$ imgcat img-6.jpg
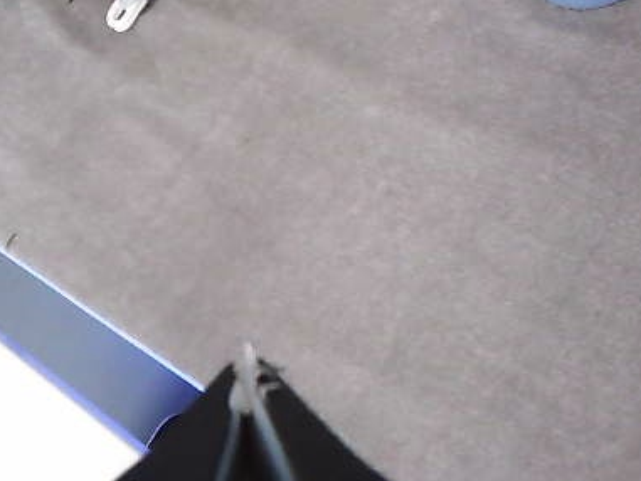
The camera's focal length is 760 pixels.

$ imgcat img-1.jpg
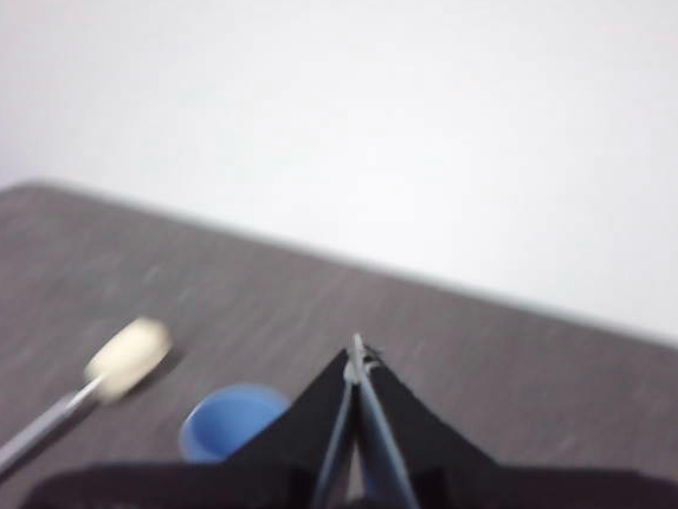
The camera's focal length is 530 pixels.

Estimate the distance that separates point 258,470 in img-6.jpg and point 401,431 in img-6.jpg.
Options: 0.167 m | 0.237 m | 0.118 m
0.237 m

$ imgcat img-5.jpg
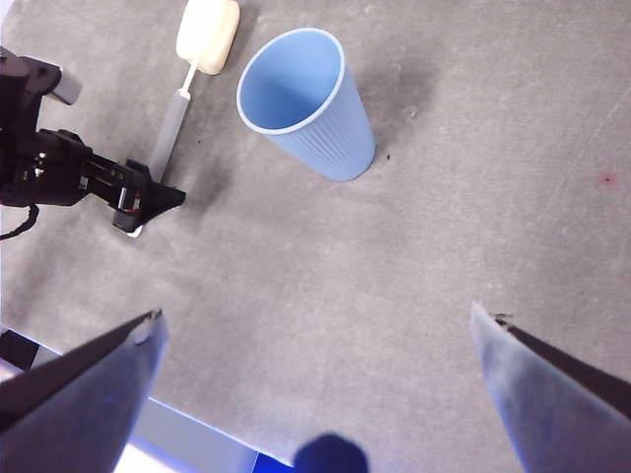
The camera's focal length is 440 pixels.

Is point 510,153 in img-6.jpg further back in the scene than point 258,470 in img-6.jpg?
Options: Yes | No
Yes

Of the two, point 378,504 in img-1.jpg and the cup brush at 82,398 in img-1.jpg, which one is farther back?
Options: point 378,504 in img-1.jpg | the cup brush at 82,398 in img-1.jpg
the cup brush at 82,398 in img-1.jpg

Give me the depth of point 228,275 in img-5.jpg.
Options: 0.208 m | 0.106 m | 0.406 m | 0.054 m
0.406 m

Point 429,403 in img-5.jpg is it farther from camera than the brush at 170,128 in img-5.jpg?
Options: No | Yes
No

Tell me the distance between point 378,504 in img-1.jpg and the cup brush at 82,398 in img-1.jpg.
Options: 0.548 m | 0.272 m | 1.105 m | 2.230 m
0.548 m

